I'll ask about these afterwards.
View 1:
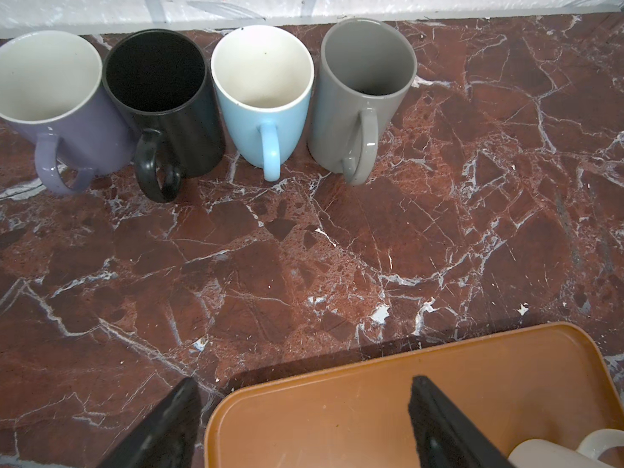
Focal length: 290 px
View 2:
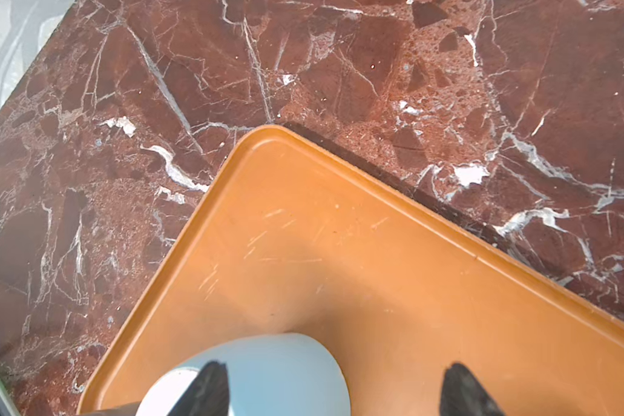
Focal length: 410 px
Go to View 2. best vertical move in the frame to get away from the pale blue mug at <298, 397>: up
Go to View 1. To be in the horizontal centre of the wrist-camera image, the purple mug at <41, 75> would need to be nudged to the right.
